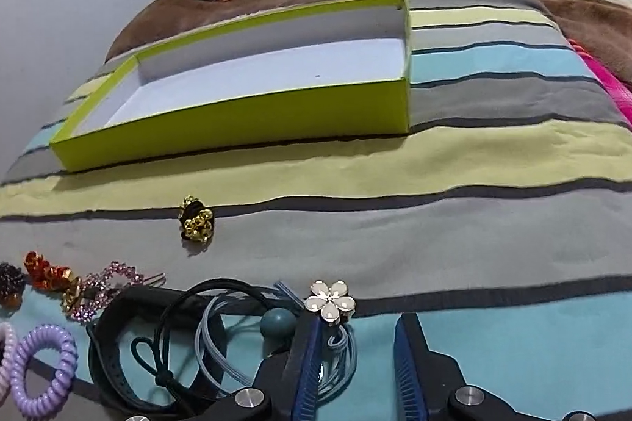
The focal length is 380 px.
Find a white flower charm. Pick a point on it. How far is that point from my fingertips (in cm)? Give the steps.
Where the fingertips would meet: at (358, 335), depth ≈ 12.9 cm
White flower charm: at (332, 302), depth ≈ 12.7 cm
Forward = object depth − fingertip depth = 12.7 − 12.9 = -0.2 cm
Right of the fingertips ≈ -0.9 cm
Down from the fingertips ≈ -1.3 cm
Total distance = √(forward² + right² + down²) = √((-0.2)² + (-0.9)² + (-1.3)²) = 1.6 cm
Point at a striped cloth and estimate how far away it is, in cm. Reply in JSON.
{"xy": [521, 219], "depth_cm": 14.7}
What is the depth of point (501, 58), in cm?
23.1
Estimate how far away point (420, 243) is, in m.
0.15
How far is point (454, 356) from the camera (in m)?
0.12
